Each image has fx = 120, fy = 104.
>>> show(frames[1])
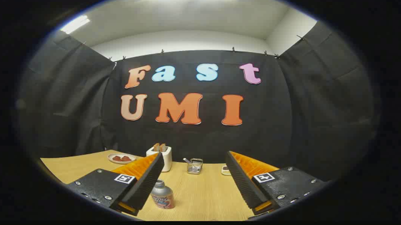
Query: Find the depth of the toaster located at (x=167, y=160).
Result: About 23.9 inches
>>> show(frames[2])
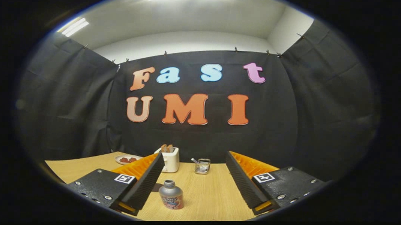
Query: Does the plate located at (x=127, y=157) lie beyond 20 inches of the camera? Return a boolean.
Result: True
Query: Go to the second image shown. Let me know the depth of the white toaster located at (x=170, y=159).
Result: About 23.6 inches
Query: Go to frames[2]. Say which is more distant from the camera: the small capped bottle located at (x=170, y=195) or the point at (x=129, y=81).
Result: The point at (x=129, y=81)
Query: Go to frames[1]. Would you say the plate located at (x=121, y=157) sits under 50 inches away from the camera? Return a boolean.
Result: True
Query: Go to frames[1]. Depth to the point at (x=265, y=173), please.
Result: About 3.0 inches
